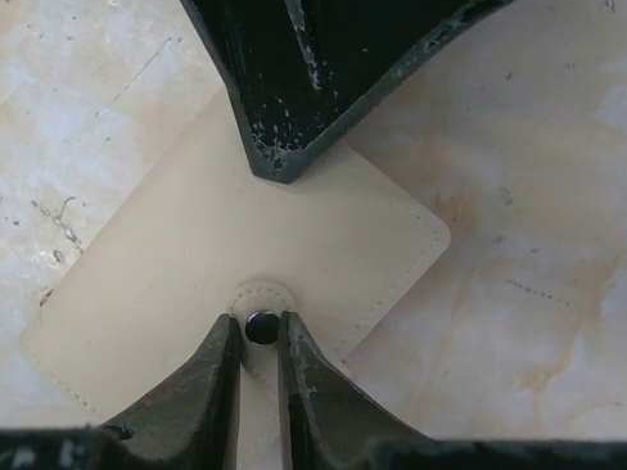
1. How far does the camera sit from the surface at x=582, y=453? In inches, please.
about 1.3 in
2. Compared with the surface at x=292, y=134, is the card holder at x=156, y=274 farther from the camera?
yes
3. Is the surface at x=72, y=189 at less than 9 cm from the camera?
no
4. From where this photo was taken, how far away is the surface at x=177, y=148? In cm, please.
about 15.1 cm
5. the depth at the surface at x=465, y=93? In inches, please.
about 6.5 in
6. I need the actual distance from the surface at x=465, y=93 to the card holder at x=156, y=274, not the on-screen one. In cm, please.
about 10.3 cm
